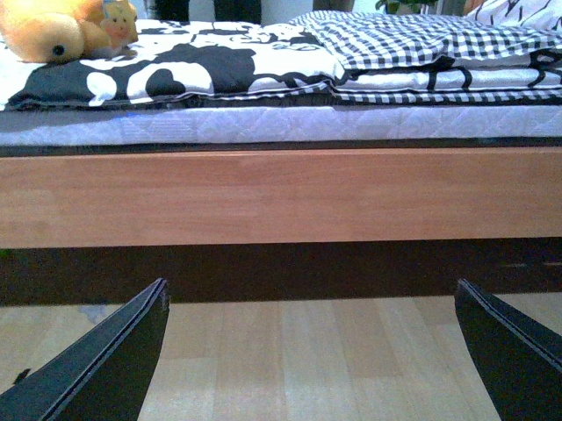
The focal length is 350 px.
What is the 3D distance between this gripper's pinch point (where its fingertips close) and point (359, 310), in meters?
0.760

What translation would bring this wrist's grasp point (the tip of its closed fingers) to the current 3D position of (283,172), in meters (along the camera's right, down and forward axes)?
(-0.004, -0.087, 0.436)

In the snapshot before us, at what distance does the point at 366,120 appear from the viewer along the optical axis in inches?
21.66

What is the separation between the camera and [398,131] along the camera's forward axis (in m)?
0.561

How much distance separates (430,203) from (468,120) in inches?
5.69

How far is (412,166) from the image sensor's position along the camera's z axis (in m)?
0.551

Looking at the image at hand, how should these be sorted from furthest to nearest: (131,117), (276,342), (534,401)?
(276,342) → (131,117) → (534,401)

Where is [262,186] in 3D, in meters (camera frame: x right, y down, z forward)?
(-0.029, -0.044, 0.546)

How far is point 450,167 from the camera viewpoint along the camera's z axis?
0.557 metres

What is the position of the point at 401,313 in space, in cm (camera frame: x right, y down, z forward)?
(27.9, 23.0, 80.5)

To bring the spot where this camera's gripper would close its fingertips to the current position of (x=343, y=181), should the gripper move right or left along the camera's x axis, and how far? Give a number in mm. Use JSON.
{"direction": "right", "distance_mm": 92}

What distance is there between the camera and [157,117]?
0.514 m

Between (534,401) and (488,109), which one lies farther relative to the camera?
(488,109)

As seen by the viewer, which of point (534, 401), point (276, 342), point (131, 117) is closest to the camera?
point (534, 401)

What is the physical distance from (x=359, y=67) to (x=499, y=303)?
51.0cm

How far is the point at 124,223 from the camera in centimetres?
56.4

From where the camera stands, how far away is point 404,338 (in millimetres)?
752

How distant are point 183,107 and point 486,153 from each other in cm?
47.8

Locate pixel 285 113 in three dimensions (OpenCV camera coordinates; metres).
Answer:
(0.007, -0.154, 0.533)

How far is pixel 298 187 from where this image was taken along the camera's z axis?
0.553 m

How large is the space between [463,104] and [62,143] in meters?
0.624

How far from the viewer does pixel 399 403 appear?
633 millimetres

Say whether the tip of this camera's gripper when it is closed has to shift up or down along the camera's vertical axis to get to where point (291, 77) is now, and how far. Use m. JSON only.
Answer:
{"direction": "up", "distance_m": 0.224}

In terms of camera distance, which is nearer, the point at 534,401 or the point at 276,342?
the point at 534,401

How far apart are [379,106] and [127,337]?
536 mm

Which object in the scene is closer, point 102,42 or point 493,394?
point 493,394

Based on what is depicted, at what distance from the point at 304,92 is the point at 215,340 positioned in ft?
1.750
